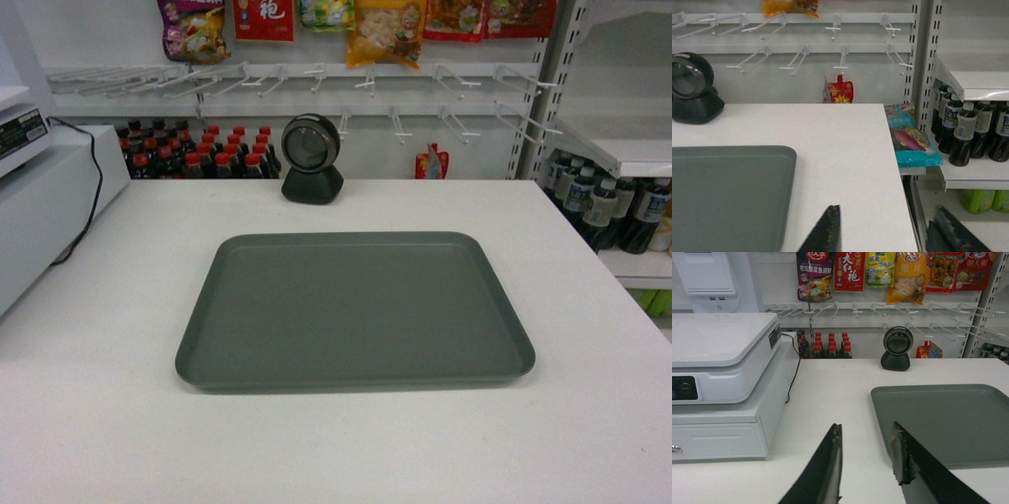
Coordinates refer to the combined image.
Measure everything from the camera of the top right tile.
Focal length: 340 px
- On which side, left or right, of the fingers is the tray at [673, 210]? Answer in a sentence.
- In this image, the tray at [673, 210] sits on the gripper's left.
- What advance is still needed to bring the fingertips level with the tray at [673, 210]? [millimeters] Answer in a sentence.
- Projected onto the approach axis, the distance from the fingertips to the tray at [673, 210] comes to 273 millimeters.
